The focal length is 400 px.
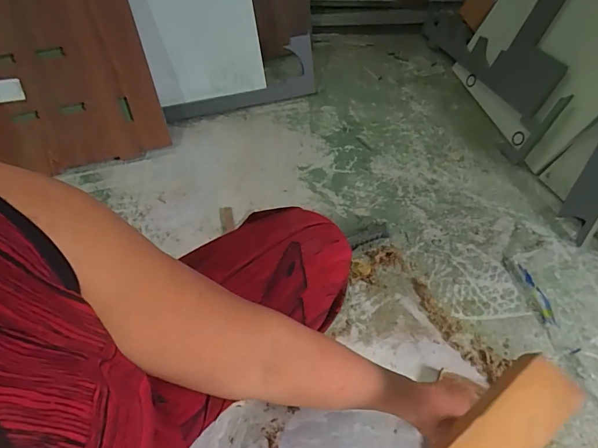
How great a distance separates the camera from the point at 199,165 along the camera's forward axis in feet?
3.075

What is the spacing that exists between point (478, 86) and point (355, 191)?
46.8 centimetres

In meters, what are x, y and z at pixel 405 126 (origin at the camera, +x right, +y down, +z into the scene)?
(0.273, -0.248, 1.017)

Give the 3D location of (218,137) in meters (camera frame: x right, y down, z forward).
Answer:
(-0.195, -0.212, 0.998)

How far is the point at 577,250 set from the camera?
799 mm

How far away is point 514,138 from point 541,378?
76.4 cm

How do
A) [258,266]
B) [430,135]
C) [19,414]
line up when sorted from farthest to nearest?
[430,135] > [258,266] > [19,414]

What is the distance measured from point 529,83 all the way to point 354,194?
18.69 inches

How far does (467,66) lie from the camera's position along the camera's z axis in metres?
1.113

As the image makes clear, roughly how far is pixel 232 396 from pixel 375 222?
1.853 feet

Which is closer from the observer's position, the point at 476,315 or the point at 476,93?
the point at 476,315

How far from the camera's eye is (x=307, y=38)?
995 millimetres

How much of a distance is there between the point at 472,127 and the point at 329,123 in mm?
356

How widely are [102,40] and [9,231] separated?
0.831 m

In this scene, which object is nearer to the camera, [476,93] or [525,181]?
[525,181]

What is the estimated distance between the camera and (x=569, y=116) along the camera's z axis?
2.775 feet

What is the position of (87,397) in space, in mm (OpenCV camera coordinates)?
(-114, 94, 225)

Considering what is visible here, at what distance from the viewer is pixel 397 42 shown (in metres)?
1.201

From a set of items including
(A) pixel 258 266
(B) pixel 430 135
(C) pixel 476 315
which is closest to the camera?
(A) pixel 258 266

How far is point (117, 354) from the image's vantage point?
24.2cm

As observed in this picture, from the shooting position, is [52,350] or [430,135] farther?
[430,135]

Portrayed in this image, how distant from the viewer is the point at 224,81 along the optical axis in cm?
105.3

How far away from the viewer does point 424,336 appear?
70.6 cm
